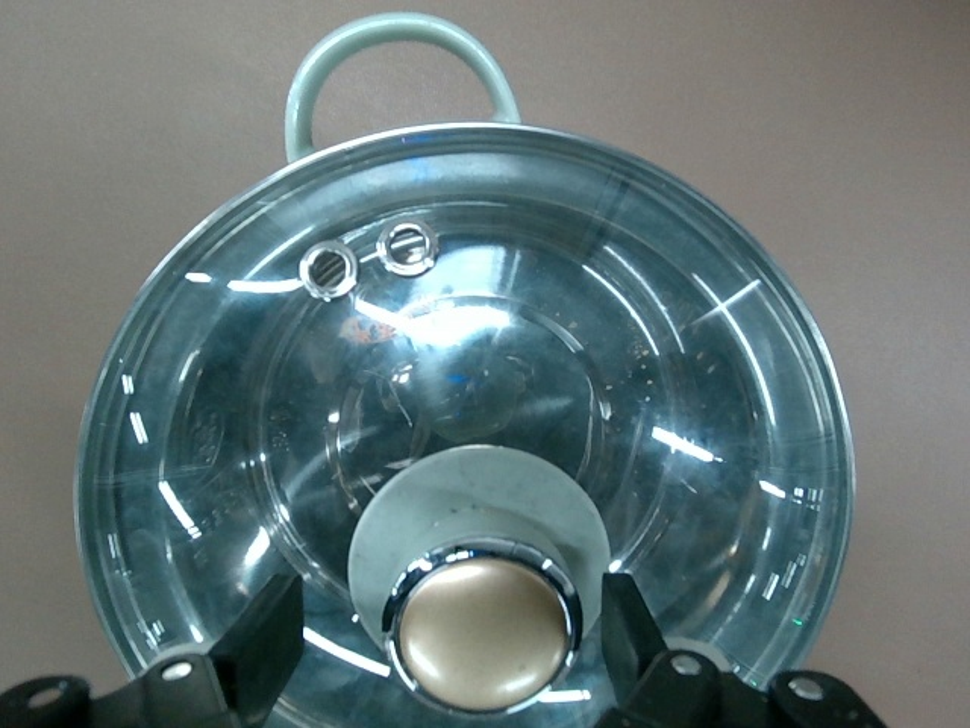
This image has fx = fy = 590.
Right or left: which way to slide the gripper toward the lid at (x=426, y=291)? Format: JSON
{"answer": "left"}
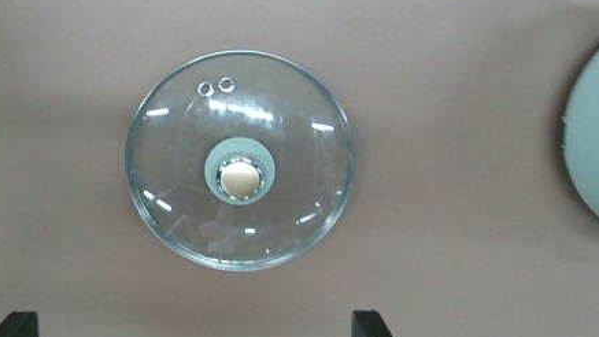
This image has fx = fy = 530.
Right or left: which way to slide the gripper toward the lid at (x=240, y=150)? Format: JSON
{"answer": "right"}
